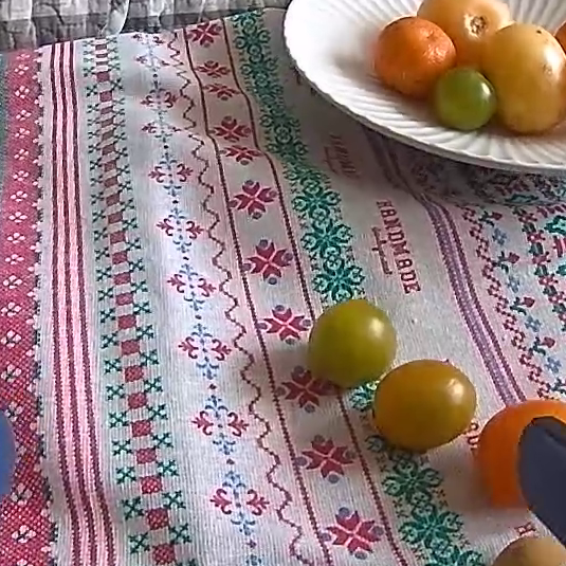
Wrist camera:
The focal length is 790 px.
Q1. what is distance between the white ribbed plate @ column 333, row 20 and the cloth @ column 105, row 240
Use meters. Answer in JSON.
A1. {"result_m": 0.167}

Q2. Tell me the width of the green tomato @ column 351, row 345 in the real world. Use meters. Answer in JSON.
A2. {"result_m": 0.028}

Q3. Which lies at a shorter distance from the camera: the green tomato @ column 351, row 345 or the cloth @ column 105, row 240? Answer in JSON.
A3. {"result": "green tomato"}

